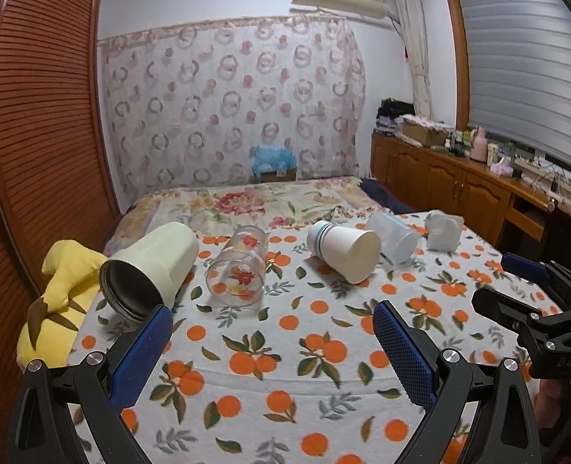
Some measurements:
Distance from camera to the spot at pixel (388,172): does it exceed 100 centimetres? Yep.
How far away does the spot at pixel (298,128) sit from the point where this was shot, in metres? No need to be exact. Roughly 2.04 metres from the viewpoint.
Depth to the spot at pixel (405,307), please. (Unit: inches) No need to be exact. Roughly 10 inches from the viewpoint.
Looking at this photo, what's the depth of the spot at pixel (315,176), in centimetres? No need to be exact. It's roughly 221 centimetres from the lens.
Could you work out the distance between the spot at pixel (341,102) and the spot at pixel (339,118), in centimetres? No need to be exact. approx 15 centimetres
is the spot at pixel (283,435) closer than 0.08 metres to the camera Nope.
